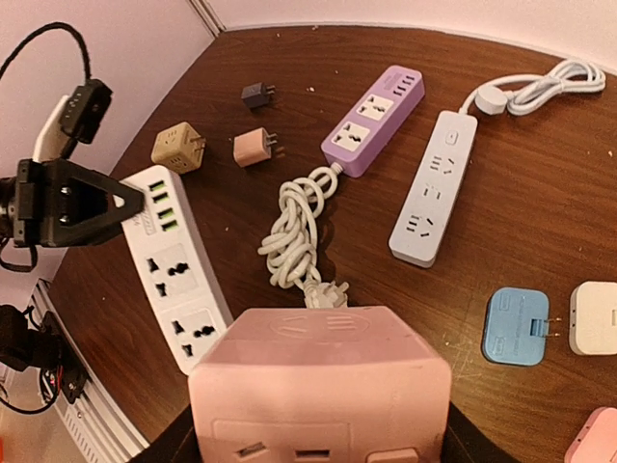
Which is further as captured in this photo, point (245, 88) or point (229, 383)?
point (245, 88)

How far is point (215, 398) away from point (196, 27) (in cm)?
85.1

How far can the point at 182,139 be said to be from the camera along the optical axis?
42.6 centimetres

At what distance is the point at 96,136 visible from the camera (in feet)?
1.85

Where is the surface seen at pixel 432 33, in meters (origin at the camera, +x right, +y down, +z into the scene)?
(0.188, -0.309, 0.429)

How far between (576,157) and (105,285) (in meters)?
0.67

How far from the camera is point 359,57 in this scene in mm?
453

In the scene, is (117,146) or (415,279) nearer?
(415,279)

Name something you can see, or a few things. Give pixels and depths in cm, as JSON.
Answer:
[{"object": "cube", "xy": [318, 386], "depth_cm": 6.3}]

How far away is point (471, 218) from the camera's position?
0.979 feet

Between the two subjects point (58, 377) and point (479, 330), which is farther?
point (58, 377)

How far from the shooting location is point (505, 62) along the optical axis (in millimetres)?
361

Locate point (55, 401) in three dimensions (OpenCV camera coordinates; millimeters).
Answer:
(-438, 293, 381)

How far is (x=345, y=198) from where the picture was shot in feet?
1.17

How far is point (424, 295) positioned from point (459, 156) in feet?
0.46

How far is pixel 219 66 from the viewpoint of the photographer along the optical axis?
0.59 meters

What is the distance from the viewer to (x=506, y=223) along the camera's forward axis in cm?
28.3

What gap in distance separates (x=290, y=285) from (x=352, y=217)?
9.7 cm
